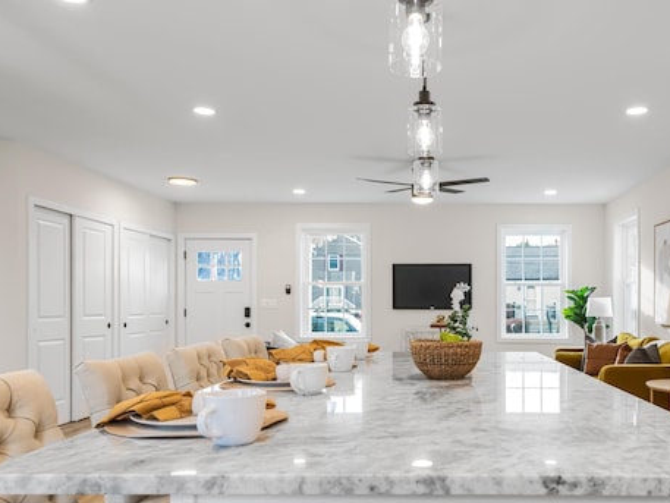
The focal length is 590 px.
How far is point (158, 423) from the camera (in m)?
1.121
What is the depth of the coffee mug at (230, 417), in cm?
98.6
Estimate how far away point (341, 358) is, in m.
2.184
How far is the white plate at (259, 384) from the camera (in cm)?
178.5
